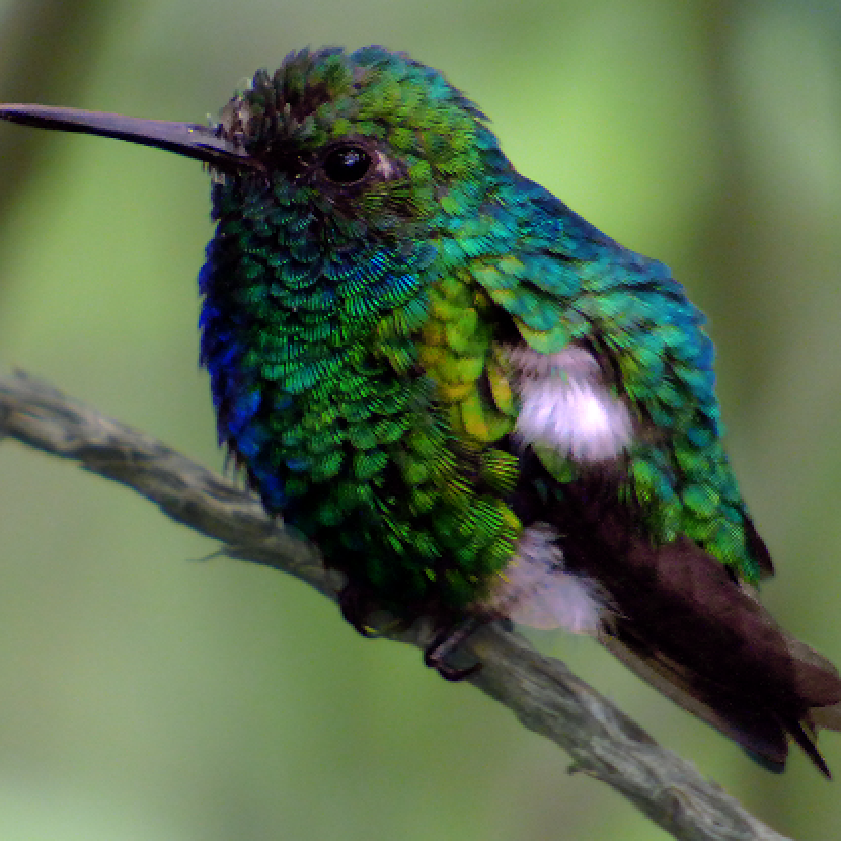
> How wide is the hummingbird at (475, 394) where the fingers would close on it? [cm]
about 2.8cm
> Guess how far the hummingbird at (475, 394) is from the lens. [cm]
about 11.1cm
